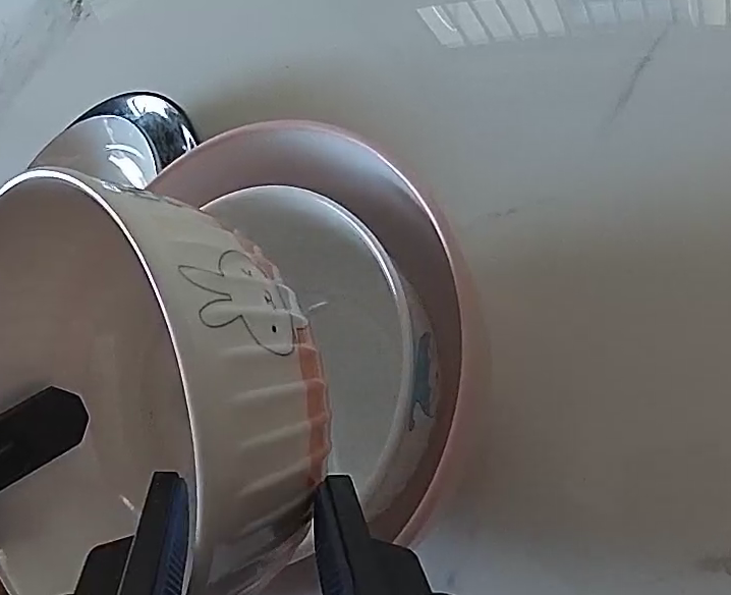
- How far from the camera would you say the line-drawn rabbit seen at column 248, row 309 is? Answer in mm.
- The camera is 113 mm from the line-drawn rabbit seen at column 248, row 309.
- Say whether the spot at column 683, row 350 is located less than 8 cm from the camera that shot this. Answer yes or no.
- no
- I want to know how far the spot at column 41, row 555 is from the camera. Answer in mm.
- Estimated at 143 mm.
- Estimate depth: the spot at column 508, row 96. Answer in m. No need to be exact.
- Around 0.24 m.
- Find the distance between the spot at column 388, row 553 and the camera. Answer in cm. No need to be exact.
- About 9 cm from the camera.
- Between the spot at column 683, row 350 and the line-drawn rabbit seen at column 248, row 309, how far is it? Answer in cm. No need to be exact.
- My estimate is 15 cm.
